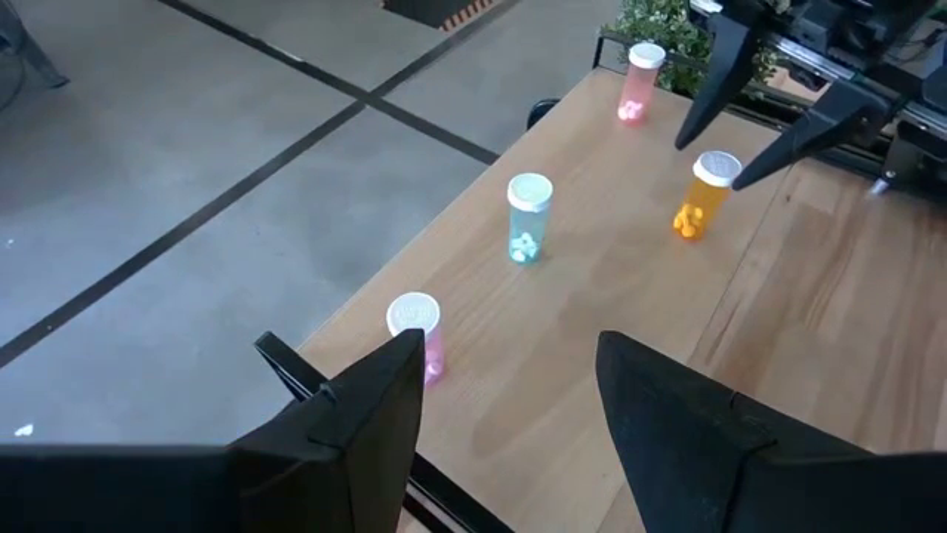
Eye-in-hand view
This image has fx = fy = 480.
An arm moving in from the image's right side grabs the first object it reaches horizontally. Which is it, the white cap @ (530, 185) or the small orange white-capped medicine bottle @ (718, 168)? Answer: the small orange white-capped medicine bottle
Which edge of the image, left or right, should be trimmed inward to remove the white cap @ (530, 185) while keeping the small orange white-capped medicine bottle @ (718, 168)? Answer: left
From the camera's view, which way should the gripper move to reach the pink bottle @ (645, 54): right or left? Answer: right
